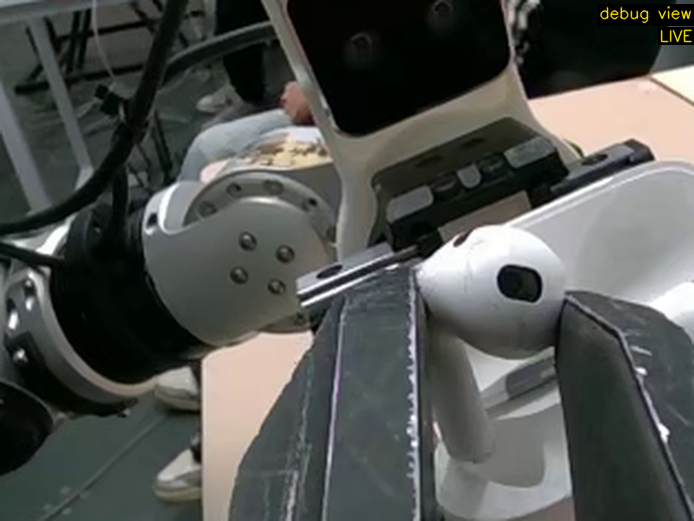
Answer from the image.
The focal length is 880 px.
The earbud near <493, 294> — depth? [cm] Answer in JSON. {"estimate_cm": 9.2}
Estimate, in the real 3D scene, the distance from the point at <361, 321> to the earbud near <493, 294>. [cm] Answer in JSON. {"estimate_cm": 1.7}
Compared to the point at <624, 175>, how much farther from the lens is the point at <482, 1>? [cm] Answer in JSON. {"estimate_cm": 4.4}
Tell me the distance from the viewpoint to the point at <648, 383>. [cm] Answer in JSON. {"estimate_cm": 7.0}
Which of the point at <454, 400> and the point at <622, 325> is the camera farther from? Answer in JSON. {"estimate": "point at <454, 400>"}
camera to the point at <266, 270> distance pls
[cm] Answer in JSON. {"estimate_cm": 26.3}
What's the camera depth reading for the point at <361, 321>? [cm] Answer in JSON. {"estimate_cm": 8.2}
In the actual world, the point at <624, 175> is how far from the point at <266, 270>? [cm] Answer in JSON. {"estimate_cm": 15.7}
